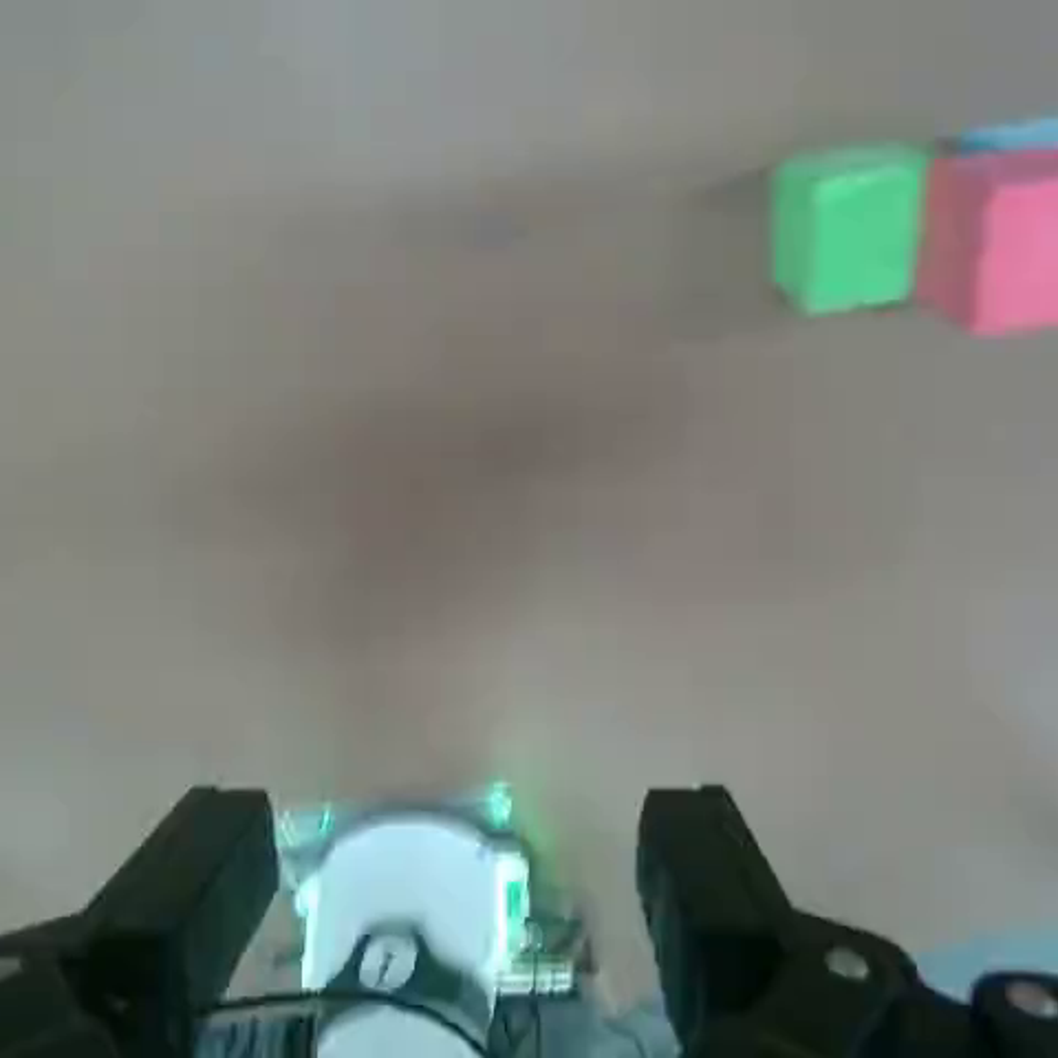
A grasp on the green cube seen at x=847, y=225 requires a jaw opening of about 7.2cm.
Judging by eye, the green cube seen at x=847, y=225 is 38.9cm from the camera.
